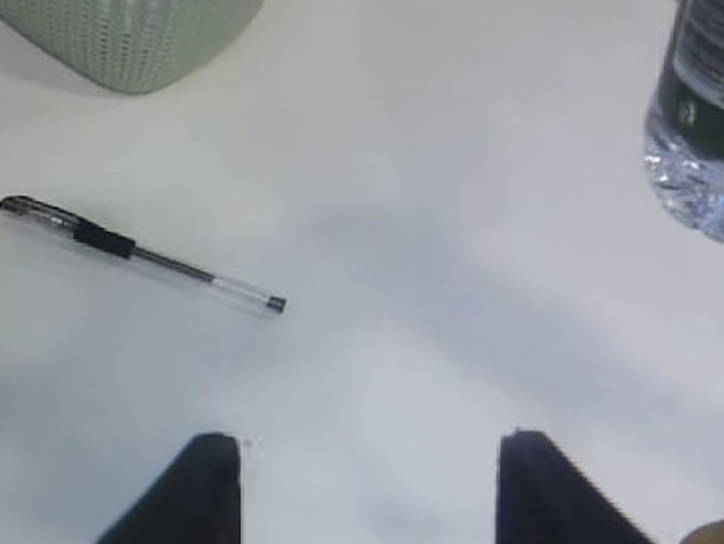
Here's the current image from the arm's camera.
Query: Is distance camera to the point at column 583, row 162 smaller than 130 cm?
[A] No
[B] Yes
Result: B
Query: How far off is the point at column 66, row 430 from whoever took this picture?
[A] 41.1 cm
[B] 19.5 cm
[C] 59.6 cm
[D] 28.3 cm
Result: A
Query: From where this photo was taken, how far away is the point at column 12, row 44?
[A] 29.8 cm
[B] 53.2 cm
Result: B
